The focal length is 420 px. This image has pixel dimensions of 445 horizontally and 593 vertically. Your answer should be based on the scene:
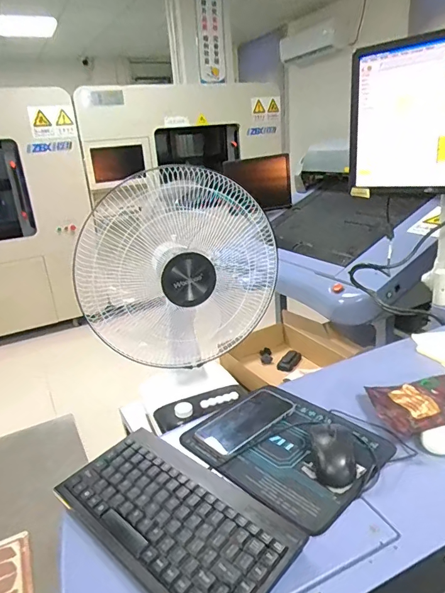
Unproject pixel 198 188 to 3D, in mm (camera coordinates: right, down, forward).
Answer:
(-56, -248, 962)

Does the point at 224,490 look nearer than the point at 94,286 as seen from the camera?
Yes

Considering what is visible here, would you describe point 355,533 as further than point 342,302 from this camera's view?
No

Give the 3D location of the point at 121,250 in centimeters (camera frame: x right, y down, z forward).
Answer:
(-23.8, -10.9, 98.6)

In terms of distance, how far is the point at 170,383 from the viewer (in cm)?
116.6

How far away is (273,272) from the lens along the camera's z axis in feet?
3.379

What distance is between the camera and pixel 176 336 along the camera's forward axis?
1029mm

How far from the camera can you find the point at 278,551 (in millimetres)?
429

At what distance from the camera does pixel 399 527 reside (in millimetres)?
476

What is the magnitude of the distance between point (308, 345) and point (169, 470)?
0.990 m

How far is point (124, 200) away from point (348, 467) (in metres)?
0.684

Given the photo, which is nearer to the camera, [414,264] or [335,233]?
[414,264]

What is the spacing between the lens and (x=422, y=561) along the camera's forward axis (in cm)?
43.8

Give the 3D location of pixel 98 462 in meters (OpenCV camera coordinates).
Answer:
(-0.172, 0.230, 0.580)

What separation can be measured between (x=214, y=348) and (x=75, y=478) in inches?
22.26

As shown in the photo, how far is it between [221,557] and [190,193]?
0.736 metres

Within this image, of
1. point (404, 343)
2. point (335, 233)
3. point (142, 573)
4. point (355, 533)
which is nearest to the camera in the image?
point (142, 573)

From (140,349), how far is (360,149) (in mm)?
697

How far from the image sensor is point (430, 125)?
0.844 m

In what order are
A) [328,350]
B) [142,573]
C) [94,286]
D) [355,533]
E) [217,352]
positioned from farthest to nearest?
1. [328,350]
2. [217,352]
3. [94,286]
4. [355,533]
5. [142,573]

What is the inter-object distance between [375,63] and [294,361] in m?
0.861

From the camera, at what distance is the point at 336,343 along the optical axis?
158.0 centimetres

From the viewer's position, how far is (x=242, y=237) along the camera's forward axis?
1.009 metres
